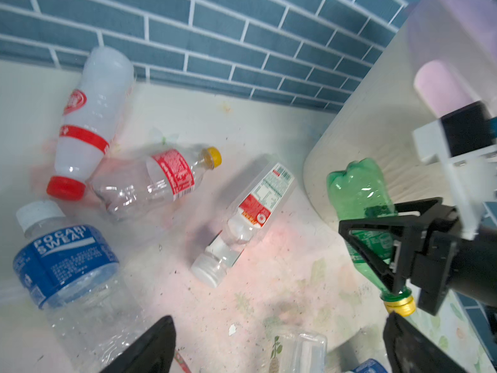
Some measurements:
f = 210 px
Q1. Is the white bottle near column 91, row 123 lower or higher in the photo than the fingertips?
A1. higher

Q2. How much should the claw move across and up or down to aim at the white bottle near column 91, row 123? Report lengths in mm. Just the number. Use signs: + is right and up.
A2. -230, 44

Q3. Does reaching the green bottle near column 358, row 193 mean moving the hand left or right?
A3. right

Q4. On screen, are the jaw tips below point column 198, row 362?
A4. no

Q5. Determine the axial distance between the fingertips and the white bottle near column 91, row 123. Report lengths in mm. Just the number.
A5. 207

